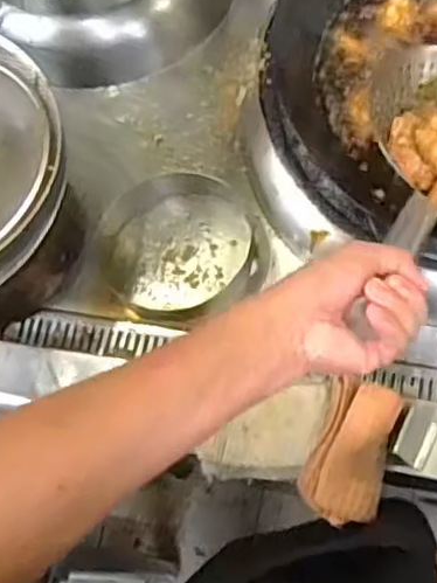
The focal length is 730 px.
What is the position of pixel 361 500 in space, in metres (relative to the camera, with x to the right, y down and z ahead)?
(0.137, 0.197, 0.691)

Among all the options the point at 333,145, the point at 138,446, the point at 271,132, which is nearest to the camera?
the point at 138,446

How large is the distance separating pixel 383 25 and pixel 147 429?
557 millimetres

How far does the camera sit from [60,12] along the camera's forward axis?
3.074 ft

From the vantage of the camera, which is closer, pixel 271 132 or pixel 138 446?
pixel 138 446

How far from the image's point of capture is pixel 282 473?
76.0 cm

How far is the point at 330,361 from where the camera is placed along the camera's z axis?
477mm

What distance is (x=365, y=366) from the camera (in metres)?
0.487

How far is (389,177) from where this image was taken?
70.0 centimetres

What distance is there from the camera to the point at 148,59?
1.013 meters

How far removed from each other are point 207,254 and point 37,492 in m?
0.534

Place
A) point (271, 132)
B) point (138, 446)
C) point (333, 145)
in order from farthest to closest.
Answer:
point (271, 132)
point (333, 145)
point (138, 446)

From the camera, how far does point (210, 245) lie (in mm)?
901

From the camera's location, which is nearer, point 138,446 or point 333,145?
point 138,446

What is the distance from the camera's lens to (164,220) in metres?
0.918

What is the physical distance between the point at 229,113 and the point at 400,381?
394mm

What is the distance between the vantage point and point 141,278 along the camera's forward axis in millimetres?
913

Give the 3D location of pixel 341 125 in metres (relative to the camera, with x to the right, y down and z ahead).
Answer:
(0.128, -0.172, 0.731)

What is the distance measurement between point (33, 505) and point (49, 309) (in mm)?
526

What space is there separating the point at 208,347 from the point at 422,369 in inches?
17.77

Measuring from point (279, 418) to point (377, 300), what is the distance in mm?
305

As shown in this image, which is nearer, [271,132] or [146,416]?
[146,416]

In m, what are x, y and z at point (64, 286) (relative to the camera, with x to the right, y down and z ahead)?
(-0.177, -0.008, 0.898)
